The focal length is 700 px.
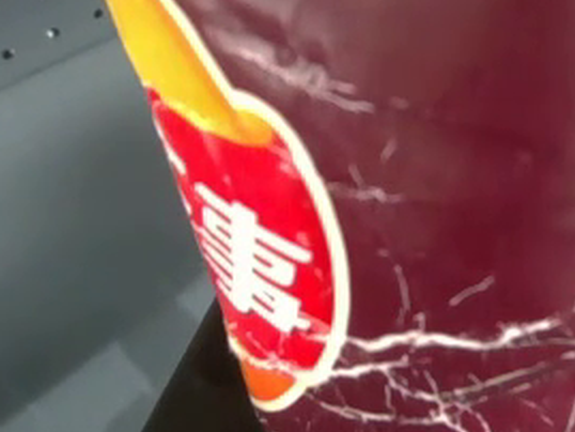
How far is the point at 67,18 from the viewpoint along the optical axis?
0.361 metres

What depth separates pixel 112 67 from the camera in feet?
1.248

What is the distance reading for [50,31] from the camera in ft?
1.194

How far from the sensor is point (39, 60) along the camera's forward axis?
0.364 meters

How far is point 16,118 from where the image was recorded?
0.359 metres

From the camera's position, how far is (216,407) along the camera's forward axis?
83 millimetres
